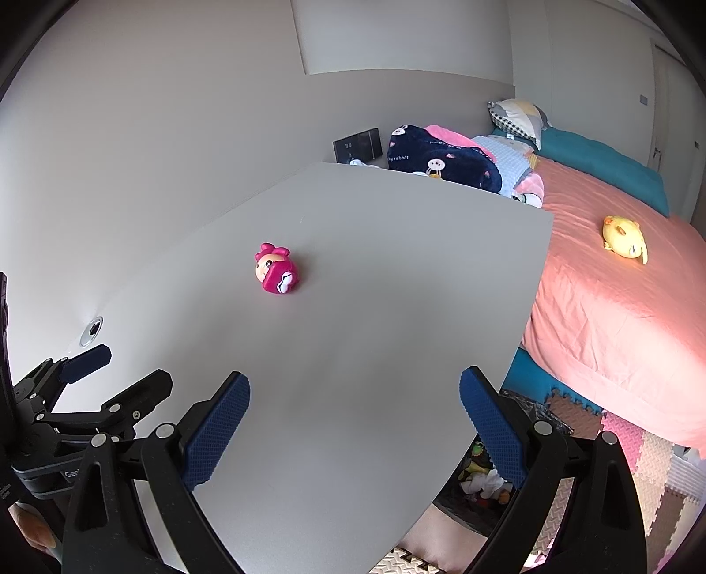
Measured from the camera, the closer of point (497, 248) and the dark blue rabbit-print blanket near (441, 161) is point (497, 248).
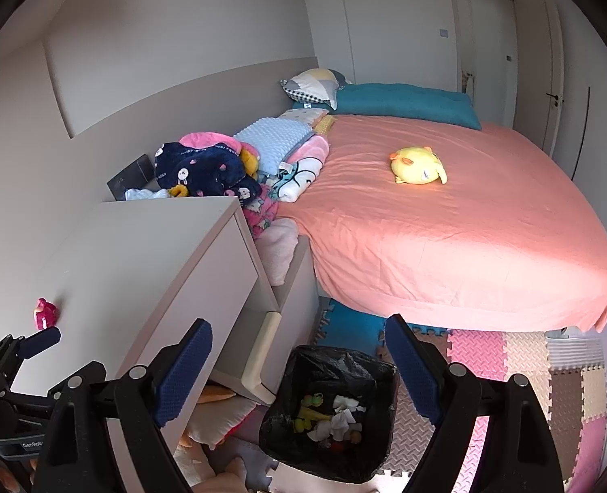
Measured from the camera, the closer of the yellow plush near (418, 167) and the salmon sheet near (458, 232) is the salmon sheet.
